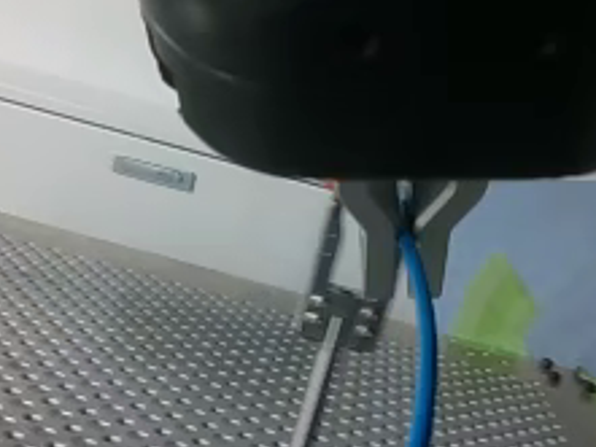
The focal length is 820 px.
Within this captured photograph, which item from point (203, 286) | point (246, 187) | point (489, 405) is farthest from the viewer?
point (246, 187)

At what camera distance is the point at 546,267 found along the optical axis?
1.00 metres

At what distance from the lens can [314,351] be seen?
0.59 meters

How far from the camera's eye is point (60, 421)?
1.338 ft

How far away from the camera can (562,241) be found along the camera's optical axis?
3.401ft

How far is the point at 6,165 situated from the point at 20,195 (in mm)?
45

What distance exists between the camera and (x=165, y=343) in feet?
1.76

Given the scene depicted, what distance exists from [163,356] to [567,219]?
713 millimetres

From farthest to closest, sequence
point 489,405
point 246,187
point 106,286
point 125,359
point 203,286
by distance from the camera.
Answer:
1. point 246,187
2. point 203,286
3. point 106,286
4. point 489,405
5. point 125,359

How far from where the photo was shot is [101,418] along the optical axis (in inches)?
16.57

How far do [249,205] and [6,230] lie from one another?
50.9 centimetres

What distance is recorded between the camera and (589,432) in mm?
569

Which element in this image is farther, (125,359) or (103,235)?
(103,235)

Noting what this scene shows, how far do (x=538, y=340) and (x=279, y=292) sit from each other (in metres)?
0.35

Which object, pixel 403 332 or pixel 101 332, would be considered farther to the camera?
pixel 403 332

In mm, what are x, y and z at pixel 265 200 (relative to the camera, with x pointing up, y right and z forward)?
(32, -46, 1166)

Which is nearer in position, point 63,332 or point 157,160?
point 63,332

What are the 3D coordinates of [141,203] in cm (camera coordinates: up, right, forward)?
(2.9, -22.3, 118.4)

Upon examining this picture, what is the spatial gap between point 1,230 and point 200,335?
0.22m

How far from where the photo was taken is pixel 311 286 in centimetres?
30.0

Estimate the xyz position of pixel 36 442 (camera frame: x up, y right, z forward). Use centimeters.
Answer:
(-10.2, -12.1, 38.4)

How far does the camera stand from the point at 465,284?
3.208 feet

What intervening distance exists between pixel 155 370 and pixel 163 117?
2.849 ft
